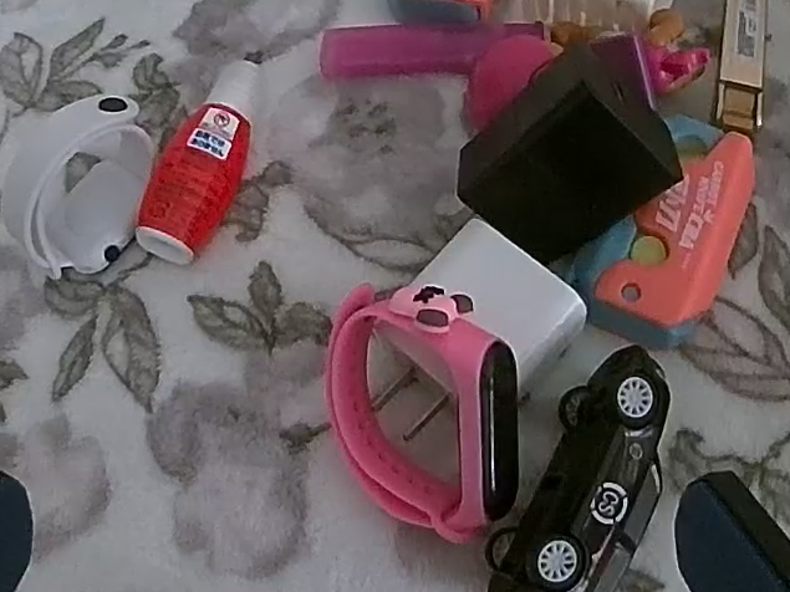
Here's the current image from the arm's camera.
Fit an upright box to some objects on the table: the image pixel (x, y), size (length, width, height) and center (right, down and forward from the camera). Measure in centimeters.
pink smartwatch: [433, 325]; [5.9, 4.9, 4.6]; [0.6, 3.1, 19.4] cm
red glue bottle: [195, 177]; [7.7, 2.4, 2.0]; [-6.3, -4.6, 25.3] cm

